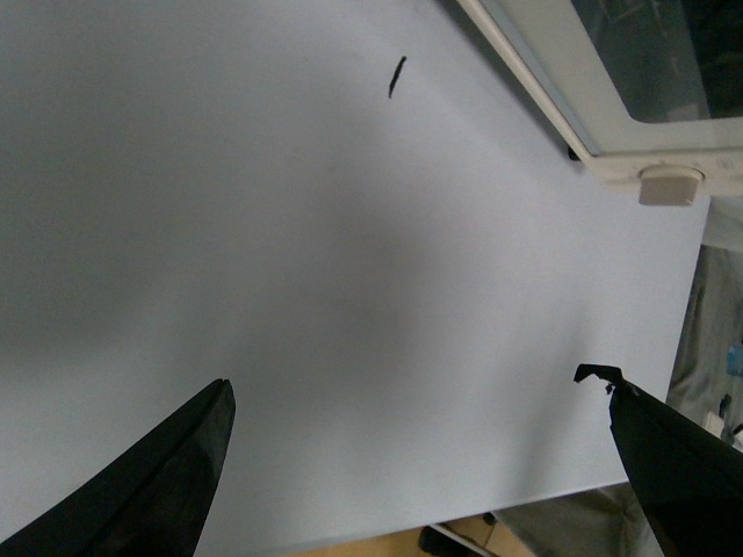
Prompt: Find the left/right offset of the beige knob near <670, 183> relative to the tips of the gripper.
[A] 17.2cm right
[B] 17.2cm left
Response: [A] 17.2cm right

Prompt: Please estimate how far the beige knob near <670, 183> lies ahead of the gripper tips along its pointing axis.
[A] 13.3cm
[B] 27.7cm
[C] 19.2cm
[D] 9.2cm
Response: [C] 19.2cm

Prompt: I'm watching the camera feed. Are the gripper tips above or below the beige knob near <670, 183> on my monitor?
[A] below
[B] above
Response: [A] below

